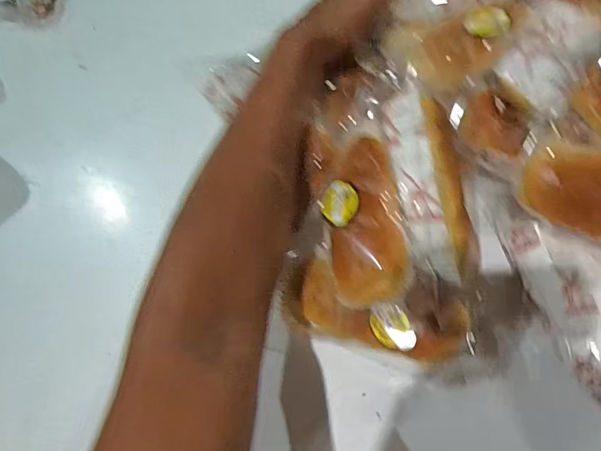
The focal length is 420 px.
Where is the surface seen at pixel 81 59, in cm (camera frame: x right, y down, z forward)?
(-23.9, -18.5, 48.6)

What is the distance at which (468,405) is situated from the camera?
0.319 m

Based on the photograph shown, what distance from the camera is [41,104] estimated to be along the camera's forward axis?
0.464 meters

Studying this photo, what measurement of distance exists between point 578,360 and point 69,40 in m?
0.588

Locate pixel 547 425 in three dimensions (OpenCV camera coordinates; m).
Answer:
(0.192, 0.154, 0.308)

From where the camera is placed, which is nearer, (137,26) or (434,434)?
(434,434)

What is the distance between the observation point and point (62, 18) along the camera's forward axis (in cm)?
51.0

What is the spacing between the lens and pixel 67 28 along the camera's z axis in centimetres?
50.2

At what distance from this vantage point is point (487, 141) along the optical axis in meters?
0.332

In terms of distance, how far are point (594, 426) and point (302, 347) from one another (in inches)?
9.05

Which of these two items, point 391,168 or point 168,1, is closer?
point 391,168

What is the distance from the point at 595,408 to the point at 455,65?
0.288 metres

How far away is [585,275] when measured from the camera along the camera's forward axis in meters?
0.302

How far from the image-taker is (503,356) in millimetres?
327

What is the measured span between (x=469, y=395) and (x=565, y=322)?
0.092 meters

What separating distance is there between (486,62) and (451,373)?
24.6 centimetres

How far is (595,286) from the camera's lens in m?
0.300

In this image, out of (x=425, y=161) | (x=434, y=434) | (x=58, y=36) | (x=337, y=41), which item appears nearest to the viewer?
(x=425, y=161)

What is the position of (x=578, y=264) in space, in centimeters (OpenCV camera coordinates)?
(21.4, 3.0, 30.5)

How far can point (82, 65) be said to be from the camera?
485mm

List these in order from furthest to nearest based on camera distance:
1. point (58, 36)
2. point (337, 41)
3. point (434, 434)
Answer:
point (58, 36) → point (337, 41) → point (434, 434)

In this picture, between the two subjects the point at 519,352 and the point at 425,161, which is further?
the point at 519,352

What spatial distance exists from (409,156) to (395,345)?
0.139 meters
